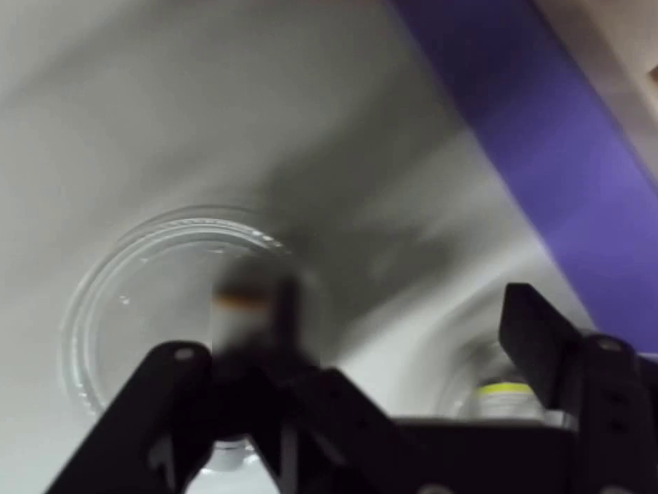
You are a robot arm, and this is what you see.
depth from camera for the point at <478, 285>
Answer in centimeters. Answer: 25.0 cm.
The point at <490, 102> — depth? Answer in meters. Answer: 0.244 m.
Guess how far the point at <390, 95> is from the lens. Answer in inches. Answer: 9.4 in.
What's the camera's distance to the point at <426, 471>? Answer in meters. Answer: 0.074 m.
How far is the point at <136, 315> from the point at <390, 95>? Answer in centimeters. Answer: 15.4 cm.
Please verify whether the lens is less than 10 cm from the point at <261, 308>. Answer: No.
